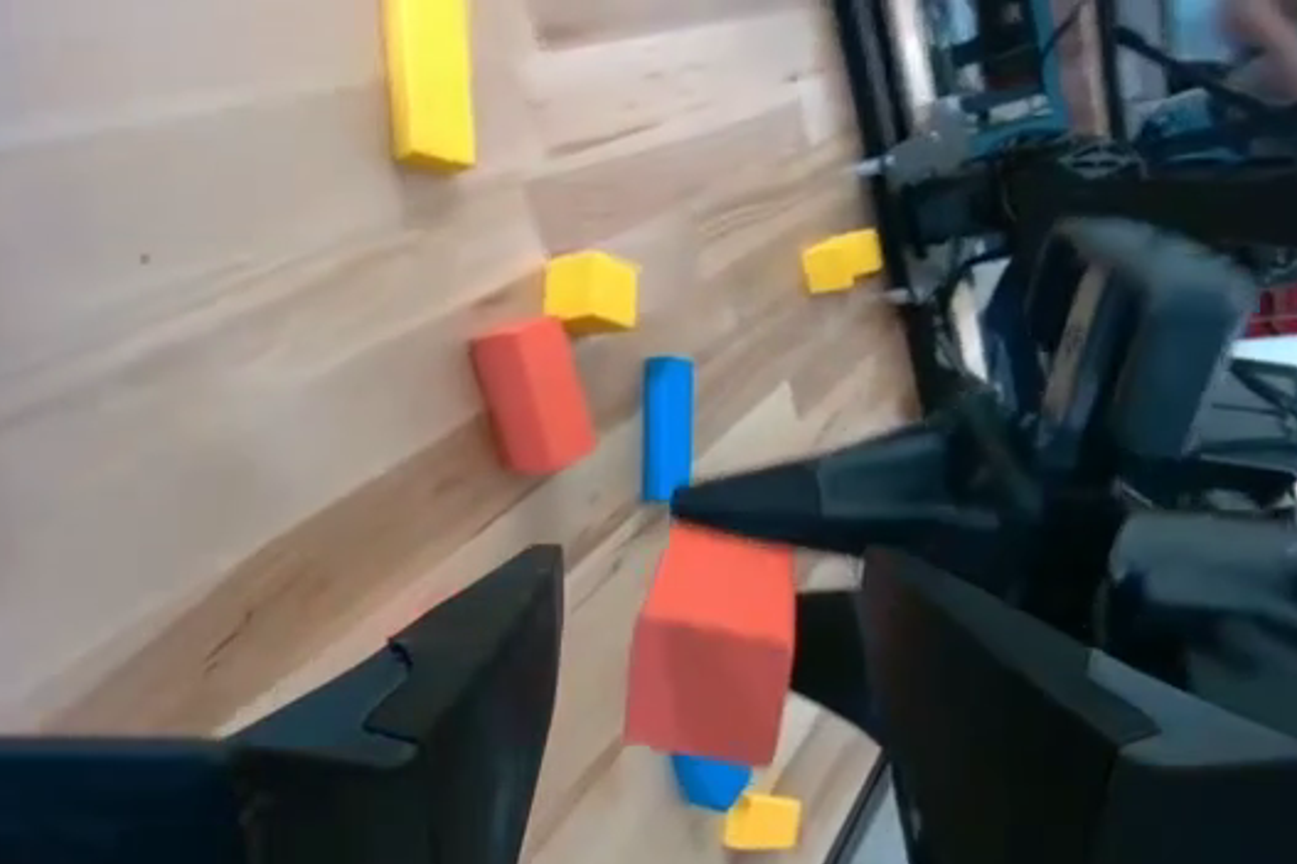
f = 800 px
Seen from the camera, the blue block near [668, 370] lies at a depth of 0.421 m.
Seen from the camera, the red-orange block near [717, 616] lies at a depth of 0.152 m.
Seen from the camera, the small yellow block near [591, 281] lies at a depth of 0.356 m.
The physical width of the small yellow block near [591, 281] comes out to 0.042 m.
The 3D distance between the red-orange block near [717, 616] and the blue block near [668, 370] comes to 0.279 m.
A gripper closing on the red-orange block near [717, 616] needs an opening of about 0.029 m.
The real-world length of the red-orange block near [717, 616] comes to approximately 0.049 m.
